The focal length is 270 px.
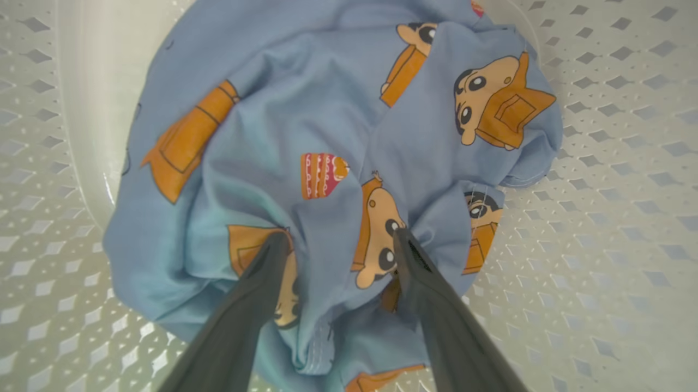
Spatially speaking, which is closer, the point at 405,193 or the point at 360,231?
the point at 360,231

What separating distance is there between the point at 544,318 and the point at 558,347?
15 millimetres

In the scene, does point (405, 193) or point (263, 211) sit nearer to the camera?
point (263, 211)

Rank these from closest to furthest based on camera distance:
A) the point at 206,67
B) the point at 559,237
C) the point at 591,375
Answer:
1. the point at 206,67
2. the point at 591,375
3. the point at 559,237

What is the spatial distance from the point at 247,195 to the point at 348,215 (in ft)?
0.121

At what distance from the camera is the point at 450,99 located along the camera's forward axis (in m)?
0.120

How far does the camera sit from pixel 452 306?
67 mm

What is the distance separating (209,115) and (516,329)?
0.184m

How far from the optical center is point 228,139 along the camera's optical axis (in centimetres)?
9.1

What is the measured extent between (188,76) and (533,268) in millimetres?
196

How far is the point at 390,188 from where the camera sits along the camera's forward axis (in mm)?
115

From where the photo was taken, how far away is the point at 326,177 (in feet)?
0.330

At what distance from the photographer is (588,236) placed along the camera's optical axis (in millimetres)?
133

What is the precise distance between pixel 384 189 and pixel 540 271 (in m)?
0.113

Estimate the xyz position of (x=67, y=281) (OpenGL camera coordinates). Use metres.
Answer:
(-0.140, -0.046, -0.127)

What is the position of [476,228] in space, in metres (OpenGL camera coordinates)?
(0.068, -0.020, -0.141)

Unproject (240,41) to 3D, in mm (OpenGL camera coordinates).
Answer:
(-37, 51, -91)

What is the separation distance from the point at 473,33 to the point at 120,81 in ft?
0.548

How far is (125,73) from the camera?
12.9 centimetres

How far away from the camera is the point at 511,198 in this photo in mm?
175

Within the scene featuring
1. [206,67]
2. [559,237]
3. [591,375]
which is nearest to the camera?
[206,67]

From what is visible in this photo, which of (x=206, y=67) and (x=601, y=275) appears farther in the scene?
(x=601, y=275)

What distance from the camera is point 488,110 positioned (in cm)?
12.8
